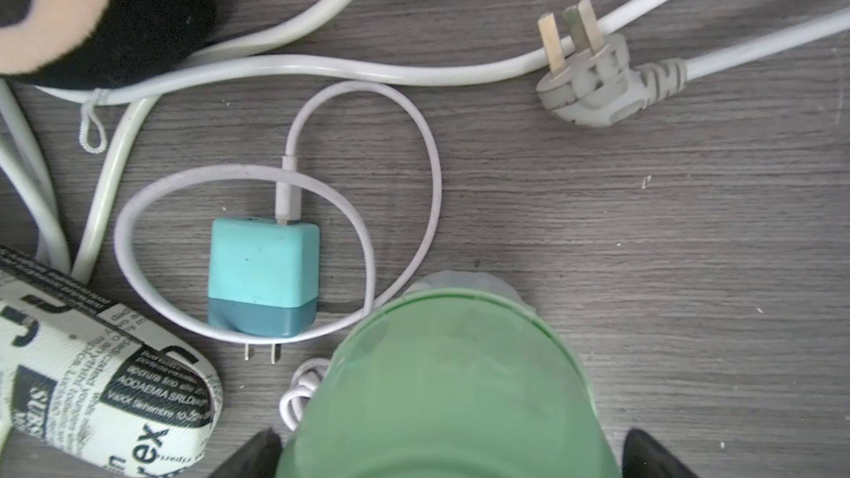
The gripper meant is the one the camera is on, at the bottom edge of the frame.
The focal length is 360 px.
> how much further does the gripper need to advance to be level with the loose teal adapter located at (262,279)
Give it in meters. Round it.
0.07m.
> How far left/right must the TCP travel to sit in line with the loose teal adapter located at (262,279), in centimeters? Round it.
About 7cm left.
